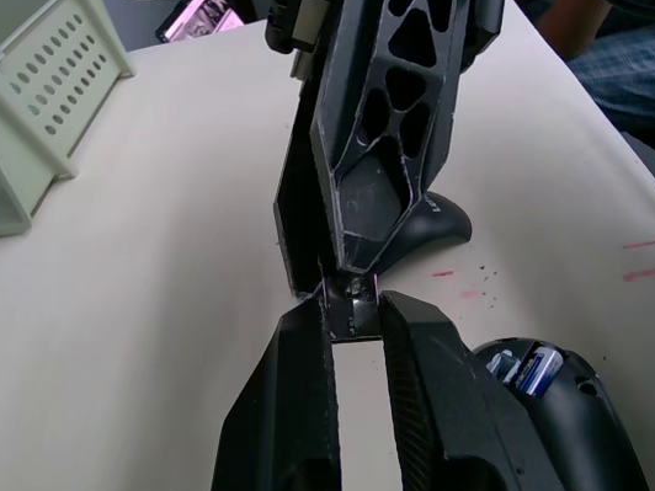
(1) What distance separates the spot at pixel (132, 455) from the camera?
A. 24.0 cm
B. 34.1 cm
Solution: A
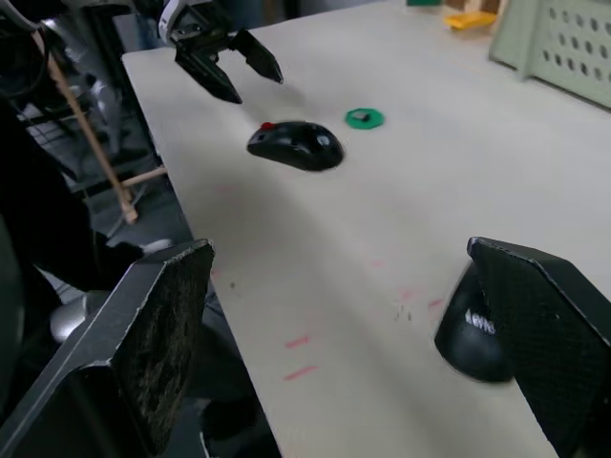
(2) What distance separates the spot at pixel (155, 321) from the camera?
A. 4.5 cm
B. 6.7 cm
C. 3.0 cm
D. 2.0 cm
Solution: B
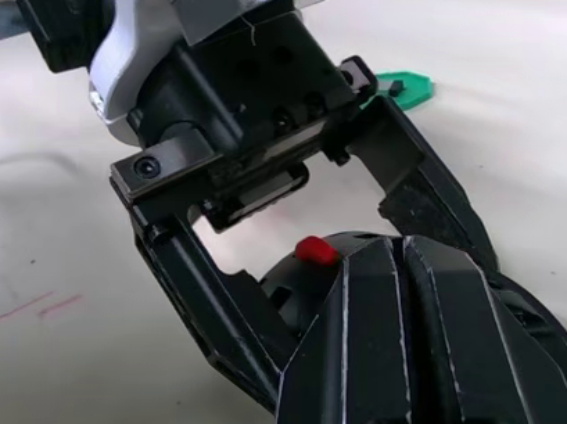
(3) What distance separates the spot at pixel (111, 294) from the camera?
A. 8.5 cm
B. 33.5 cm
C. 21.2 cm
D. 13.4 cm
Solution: C
